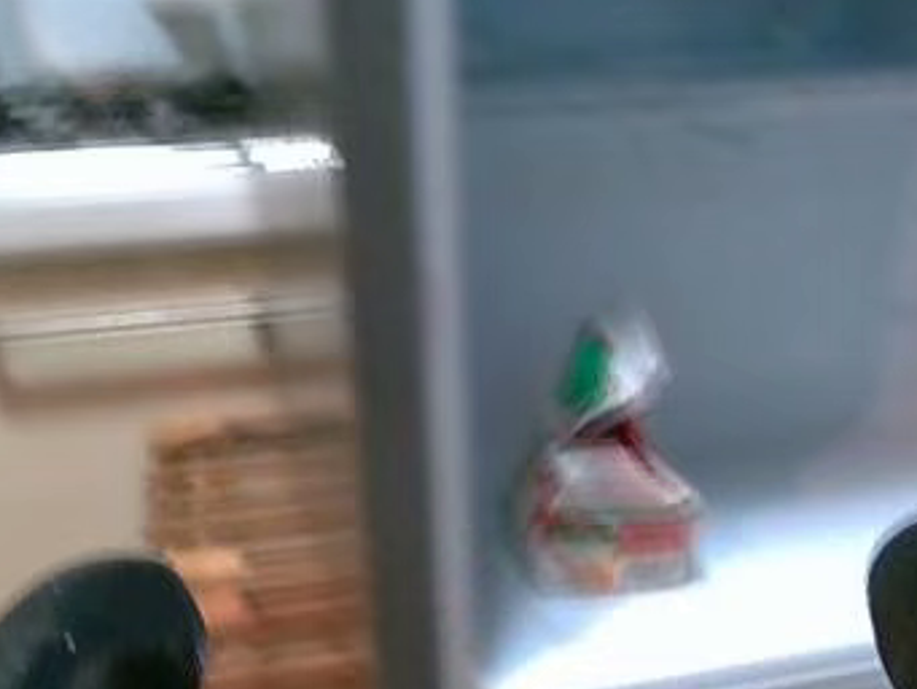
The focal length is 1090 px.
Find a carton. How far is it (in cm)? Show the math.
Location: (609, 485)
Endpoints: (573, 343), (628, 592)
Span in pixels = sqrt((628 - 573)^2 + (592 - 343)^2) = 255 px
True span ≈ 10.2 cm
Distance = focal length * true span / span in pixels = 1090 * 10.2 / 255 = 43.6 cm
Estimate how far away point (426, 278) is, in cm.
29.8
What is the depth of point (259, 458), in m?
0.719
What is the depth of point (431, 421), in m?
0.319
